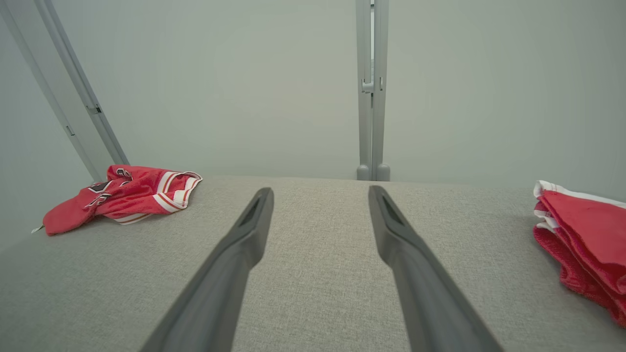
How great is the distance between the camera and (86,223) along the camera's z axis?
1.309 feet

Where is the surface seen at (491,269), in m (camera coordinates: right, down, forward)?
(0.185, 0.098, 0.244)

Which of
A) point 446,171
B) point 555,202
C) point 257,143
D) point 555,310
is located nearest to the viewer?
point 555,310

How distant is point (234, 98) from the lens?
0.711 m

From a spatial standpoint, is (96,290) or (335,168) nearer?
(96,290)

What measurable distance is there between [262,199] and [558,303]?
288mm

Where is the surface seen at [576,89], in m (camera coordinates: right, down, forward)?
(0.605, -0.196, 0.519)

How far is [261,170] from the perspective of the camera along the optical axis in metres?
0.807

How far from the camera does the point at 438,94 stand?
59.5 centimetres

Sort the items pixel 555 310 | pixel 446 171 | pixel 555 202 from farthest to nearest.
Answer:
1. pixel 446 171
2. pixel 555 202
3. pixel 555 310

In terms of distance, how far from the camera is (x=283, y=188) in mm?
430

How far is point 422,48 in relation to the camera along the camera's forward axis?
0.562 m

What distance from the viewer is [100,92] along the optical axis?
31.35 inches

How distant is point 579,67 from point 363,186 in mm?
573

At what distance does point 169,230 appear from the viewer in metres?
0.351

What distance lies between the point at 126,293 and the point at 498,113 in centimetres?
79.1

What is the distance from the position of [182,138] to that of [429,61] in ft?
2.547

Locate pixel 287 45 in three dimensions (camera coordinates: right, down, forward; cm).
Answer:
(-6.4, -33.5, 61.8)

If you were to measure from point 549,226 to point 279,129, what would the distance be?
62.5 cm

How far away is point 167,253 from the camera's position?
310mm

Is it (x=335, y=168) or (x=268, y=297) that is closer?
(x=268, y=297)

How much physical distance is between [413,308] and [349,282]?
195 mm

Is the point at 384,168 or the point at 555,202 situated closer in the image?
the point at 555,202
